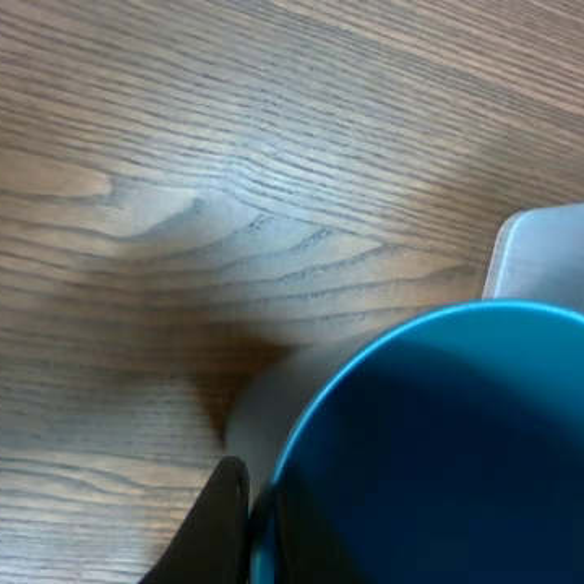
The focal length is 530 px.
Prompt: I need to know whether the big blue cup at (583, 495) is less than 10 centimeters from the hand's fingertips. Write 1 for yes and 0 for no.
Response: 1

